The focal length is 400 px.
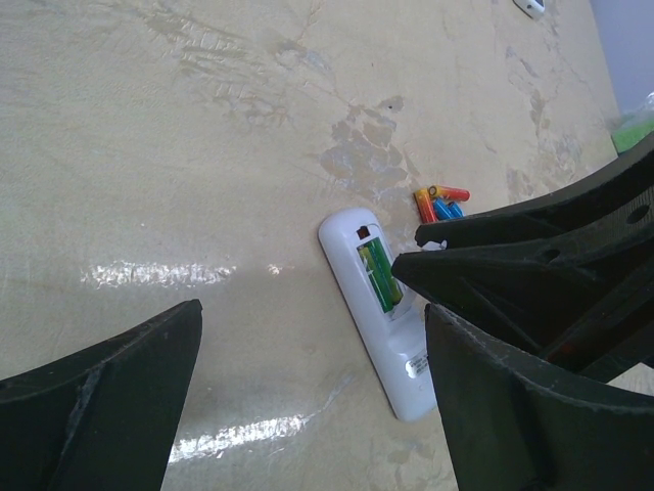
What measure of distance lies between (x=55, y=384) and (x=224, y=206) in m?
0.158

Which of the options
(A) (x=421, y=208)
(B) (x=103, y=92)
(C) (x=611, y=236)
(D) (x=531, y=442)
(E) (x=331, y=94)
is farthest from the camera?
(A) (x=421, y=208)

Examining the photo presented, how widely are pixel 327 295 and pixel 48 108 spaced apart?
0.573ft

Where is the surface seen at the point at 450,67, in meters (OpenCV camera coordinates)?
(0.115, -0.180, 0.392)

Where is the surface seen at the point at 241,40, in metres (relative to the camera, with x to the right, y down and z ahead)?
(-0.060, -0.135, 0.257)

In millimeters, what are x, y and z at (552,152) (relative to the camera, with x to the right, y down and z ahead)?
(267, -117, 482)

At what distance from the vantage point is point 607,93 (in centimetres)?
64.9

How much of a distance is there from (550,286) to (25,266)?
0.221m

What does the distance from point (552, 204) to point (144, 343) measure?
0.582ft

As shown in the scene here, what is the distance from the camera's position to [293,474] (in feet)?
0.706

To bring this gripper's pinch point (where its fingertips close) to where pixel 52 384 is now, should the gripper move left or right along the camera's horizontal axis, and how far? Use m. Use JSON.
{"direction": "left", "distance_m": 0.046}

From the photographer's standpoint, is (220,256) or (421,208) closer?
(220,256)

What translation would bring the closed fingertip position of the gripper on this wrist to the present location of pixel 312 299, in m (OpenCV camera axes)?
(-0.005, 0.007, 0.098)

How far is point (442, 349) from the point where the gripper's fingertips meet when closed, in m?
0.049

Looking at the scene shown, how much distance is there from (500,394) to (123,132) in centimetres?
20.7

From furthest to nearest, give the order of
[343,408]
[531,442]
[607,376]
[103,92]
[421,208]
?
[421,208] → [343,408] → [103,92] → [607,376] → [531,442]

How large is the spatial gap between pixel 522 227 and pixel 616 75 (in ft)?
2.371

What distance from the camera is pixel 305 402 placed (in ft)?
0.749

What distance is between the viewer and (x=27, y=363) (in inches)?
6.37

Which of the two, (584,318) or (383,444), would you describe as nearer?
(584,318)

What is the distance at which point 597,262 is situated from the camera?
5.63 inches

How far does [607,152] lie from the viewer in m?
0.590

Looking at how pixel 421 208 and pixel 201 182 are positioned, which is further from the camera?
pixel 421 208

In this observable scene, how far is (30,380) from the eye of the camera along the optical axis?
7.8 centimetres

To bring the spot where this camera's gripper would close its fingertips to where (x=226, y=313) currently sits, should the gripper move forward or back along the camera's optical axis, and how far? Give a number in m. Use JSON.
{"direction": "forward", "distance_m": 0.065}

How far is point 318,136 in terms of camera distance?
27.6 cm

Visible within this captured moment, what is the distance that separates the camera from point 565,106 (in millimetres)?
535
